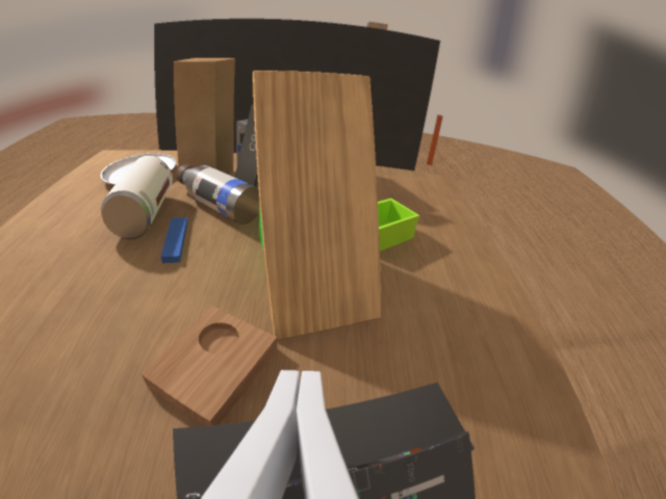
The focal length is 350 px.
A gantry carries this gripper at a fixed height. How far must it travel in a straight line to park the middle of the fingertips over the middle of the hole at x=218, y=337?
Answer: 126 mm
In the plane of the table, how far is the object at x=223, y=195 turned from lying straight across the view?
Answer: 36 deg
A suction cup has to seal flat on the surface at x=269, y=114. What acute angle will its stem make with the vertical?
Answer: 64 deg
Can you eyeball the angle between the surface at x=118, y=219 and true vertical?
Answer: 0 deg
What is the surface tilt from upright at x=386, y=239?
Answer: 0 deg
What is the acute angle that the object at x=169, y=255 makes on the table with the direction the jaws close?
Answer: 76 deg
